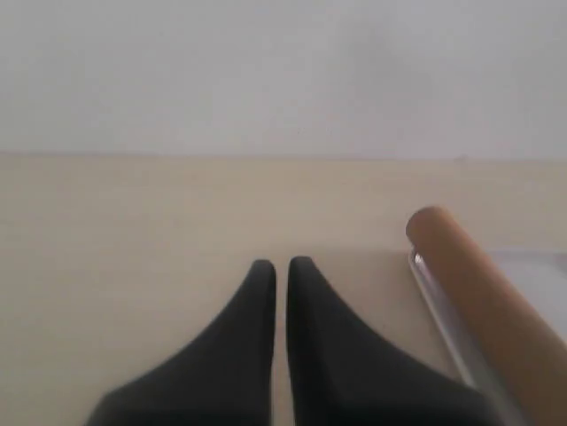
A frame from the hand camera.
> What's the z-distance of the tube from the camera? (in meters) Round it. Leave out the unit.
0.34
